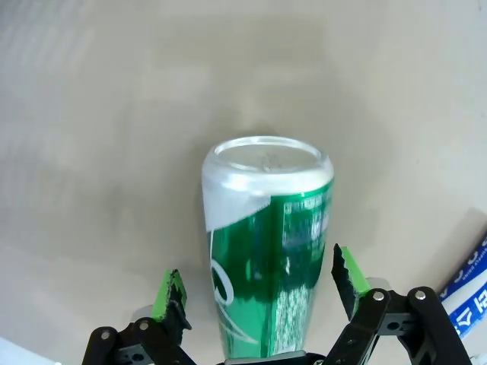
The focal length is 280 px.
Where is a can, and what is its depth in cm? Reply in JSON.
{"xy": [268, 185], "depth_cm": 8.5}
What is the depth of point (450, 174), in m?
0.147
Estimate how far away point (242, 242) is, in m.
0.093
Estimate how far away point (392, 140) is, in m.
0.135
